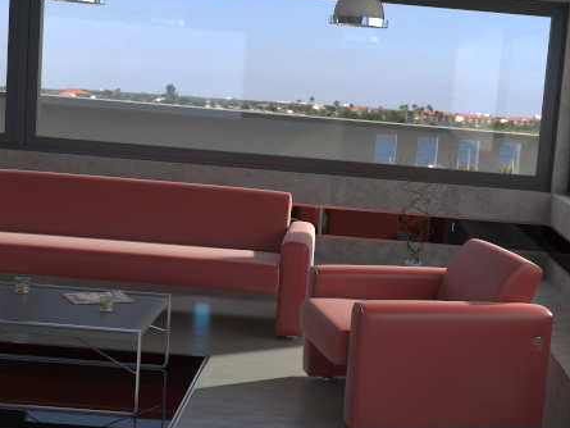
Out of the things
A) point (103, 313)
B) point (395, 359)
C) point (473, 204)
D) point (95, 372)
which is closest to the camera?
point (395, 359)

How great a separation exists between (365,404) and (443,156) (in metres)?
3.86

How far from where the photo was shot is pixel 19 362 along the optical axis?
6.61m

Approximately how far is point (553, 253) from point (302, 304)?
2965 mm

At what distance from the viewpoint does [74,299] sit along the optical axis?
6.31 m

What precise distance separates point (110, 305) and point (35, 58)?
3.55m

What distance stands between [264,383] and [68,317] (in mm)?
1195

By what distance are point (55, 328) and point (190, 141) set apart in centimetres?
366

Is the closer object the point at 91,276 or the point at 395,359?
the point at 395,359

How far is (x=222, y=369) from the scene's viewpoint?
670cm

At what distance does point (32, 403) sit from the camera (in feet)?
19.2

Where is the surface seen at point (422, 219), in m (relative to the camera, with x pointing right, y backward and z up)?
(0.99, -8.17, -0.04)

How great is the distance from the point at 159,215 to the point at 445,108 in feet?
8.05

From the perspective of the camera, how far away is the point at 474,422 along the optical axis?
567 centimetres

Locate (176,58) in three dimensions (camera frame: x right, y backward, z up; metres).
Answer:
(-0.85, -9.07, 1.22)

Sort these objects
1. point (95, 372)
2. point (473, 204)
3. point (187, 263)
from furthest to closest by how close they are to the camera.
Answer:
point (473, 204), point (187, 263), point (95, 372)

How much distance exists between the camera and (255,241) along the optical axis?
26.7 feet

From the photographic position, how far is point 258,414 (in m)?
5.87

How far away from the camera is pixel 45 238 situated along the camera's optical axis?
25.4 feet

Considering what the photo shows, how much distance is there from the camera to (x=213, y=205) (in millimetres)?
8203

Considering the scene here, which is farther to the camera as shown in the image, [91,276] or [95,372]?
[91,276]

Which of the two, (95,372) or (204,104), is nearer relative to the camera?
(95,372)

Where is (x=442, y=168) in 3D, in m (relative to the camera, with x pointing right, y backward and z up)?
(1.26, -9.02, 0.36)
